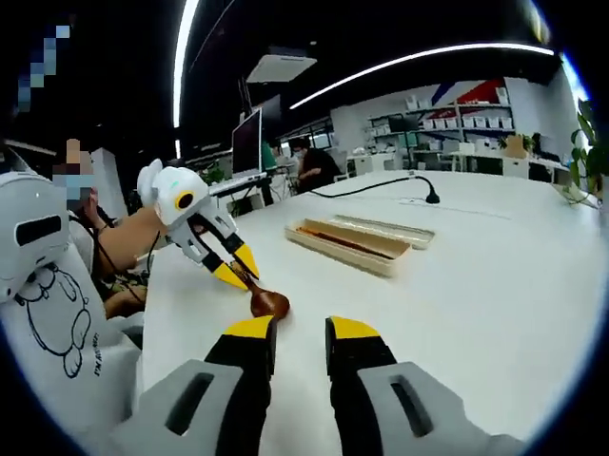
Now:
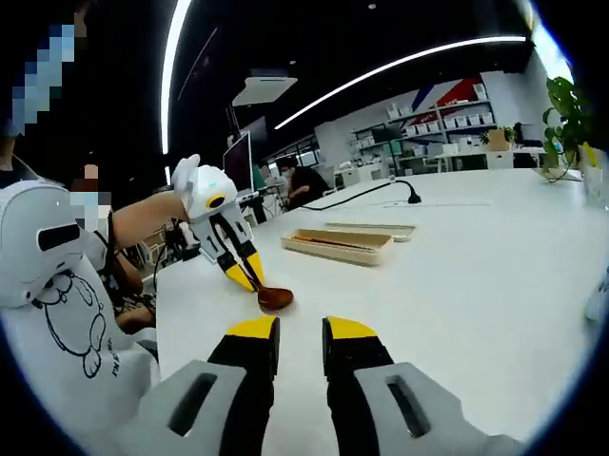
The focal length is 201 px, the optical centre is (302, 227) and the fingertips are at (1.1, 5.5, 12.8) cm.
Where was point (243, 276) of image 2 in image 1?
[233, 276]
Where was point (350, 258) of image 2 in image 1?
[362, 265]
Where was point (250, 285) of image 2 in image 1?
[243, 284]
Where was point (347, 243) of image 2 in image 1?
[359, 244]
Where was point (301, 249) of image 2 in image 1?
[306, 243]
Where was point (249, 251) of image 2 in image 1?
[237, 244]
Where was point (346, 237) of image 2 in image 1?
[358, 238]
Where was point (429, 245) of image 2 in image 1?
[447, 253]
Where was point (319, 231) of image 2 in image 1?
[327, 224]
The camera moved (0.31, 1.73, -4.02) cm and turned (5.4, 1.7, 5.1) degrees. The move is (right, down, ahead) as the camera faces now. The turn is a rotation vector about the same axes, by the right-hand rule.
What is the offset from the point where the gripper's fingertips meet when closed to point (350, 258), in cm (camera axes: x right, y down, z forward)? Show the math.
In image 1: (362, 265)
Lens distortion: small
With the camera's turn undone = (362, 265) rotated by (-5.4, -1.7, -5.1) degrees = (361, 279)
Parallax in y = 279 - 258 = 21 px
Pixels from centre = 279 - 227 = 52 px
Depth = (focal length · move down - pixels from centre · move ahead) / parallax = (201 · 1.73 - 52 · (-4.02)) / 21 = (347.73 - (-209.04)) / 21 = 556.77 / 21 = 26.5 cm
Right of the camera ≈ 6.5 cm
Down from the camera ≈ 4.3 cm
Offset = (right, down, depth) - fingertips = (6.5, 4.3, 26.5) - (1.1, 5.5, 12.8) = (5.4, -1.2, 13.7) cm
Would the fingertips close on that exact spot? no
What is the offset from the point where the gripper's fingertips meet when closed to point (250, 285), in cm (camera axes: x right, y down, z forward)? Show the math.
In image 1: (243, 284)
Lens distortion: small
With the camera's turn undone = (243, 284) rotated by (-5.4, -1.7, -5.1) degrees = (241, 311)
Parallax in y = 311 - 285 = 26 px
Pixels from centre = 311 - 227 = 84 px
Depth = (focal length · move down - pixels from centre · move ahead) / parallax = (201 · 1.73 - 84 · (-4.02)) / 26 = (347.73 - (-337.68)) / 26 = 685.41 / 26 = 26.4 cm
Right of the camera ≈ -7.2 cm
Down from the camera ≈ 8.0 cm
Offset = (right, down, depth) - fingertips = (-7.2, 8.0, 26.4) - (1.1, 5.5, 12.8) = (-8.3, 2.5, 13.6) cm
Would the fingertips close on that exact spot? no
